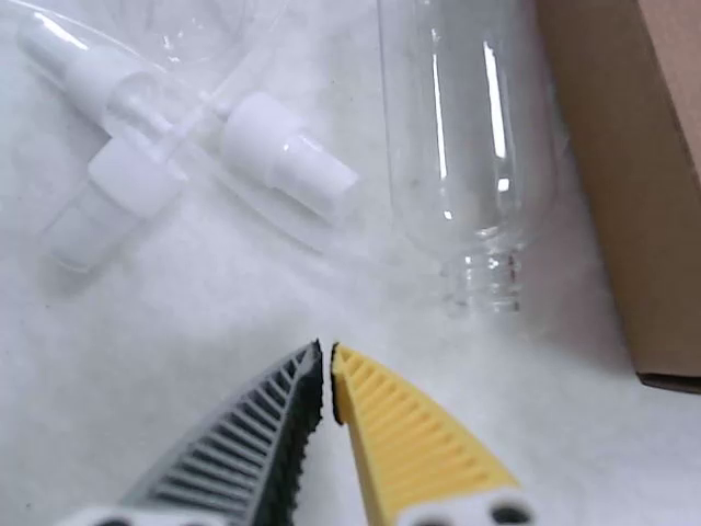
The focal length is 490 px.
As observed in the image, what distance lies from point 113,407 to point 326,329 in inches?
3.28

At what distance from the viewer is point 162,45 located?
0.646 ft

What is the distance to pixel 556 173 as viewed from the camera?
0.627 ft

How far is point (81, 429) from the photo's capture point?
0.182 m

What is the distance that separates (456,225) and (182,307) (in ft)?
0.356

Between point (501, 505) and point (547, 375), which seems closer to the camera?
point (501, 505)

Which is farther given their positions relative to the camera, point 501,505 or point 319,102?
point 319,102

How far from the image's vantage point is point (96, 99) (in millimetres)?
183

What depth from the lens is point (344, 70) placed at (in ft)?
0.647

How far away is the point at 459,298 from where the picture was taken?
7.29 inches

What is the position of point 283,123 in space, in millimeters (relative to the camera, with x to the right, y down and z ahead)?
(-25, -51, 179)

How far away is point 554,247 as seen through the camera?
188mm

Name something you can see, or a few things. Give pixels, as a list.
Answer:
- uncapped bottle (467,143)

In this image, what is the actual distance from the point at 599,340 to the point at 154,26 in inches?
8.22

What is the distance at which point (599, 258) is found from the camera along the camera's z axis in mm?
188

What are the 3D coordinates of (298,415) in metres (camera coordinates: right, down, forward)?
(-0.012, 0.034, 0.112)

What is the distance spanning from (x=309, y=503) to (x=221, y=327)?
0.230 ft

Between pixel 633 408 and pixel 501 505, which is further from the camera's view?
pixel 633 408
